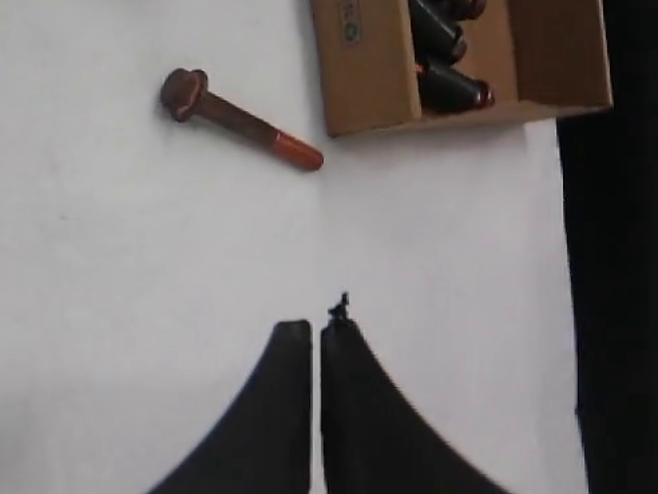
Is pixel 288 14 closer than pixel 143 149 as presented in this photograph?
No

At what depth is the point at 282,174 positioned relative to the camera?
0.277 metres

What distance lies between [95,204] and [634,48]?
1.372ft

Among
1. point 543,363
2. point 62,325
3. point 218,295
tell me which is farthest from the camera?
point 543,363

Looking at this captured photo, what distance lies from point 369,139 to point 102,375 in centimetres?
15.8

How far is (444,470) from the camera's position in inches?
2.94

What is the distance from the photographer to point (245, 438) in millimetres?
86

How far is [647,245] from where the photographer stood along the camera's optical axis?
0.464 meters

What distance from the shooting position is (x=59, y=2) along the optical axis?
21.4 cm

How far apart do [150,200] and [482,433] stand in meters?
0.230

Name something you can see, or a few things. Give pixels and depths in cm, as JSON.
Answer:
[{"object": "cardboard box", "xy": [345, 2], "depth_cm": 25.6}]

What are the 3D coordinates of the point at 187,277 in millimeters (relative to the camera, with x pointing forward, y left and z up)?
(248, 53, -12)

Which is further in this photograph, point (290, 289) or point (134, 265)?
point (290, 289)

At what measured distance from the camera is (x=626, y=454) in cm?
46.3

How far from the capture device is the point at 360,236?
1.006 feet

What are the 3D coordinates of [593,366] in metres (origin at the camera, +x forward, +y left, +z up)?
(0.458, -0.178, -0.079)

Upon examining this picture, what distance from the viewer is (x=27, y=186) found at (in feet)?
0.687

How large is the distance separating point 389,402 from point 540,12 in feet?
1.064
